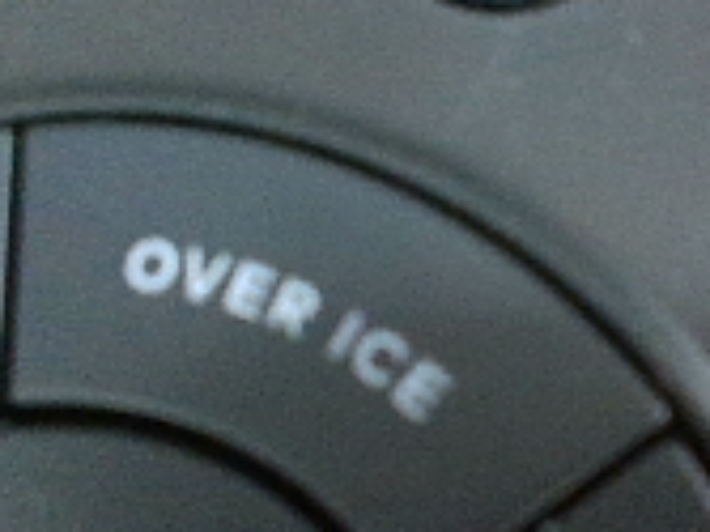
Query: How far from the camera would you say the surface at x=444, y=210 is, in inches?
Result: 2.2 inches
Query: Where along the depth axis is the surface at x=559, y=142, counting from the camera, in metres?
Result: 0.057 metres
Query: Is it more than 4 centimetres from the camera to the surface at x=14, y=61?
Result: yes
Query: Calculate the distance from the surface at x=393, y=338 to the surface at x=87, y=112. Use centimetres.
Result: 1.9 centimetres
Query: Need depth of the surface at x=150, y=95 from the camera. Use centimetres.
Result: 6.2 centimetres
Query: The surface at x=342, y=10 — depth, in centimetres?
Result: 6.2 centimetres
